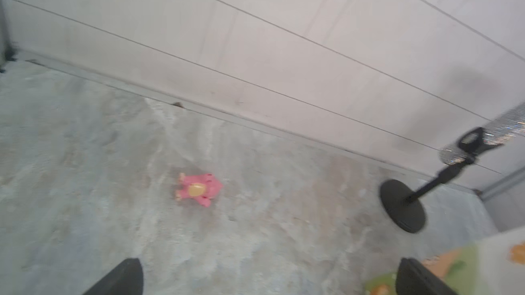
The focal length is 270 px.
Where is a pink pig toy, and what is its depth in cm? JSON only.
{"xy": [203, 186], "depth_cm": 37.9}
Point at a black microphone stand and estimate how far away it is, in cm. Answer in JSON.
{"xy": [401, 203], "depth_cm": 55.9}
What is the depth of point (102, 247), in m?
0.310
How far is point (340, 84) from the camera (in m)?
0.525
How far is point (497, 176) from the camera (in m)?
0.747
